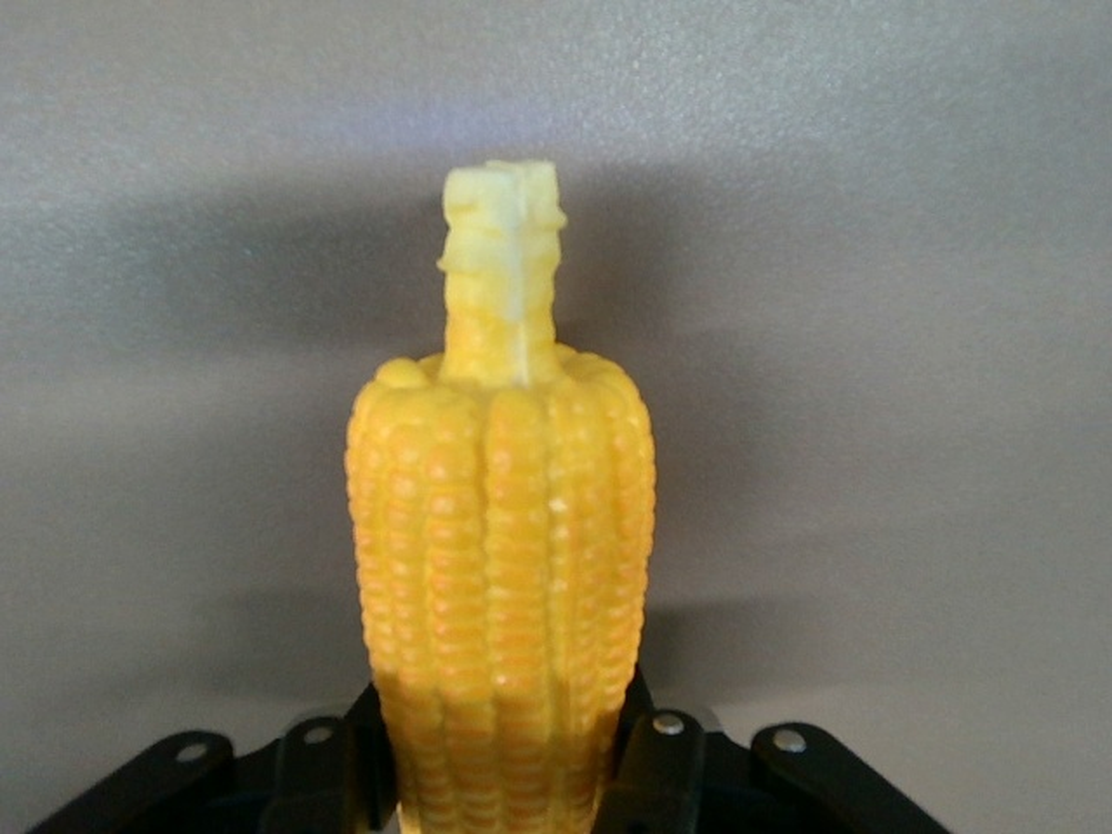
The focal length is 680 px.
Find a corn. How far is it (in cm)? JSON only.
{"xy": [499, 450], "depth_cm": 9.3}
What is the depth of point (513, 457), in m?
0.092
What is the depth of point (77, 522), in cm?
14.3
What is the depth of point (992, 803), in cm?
16.4
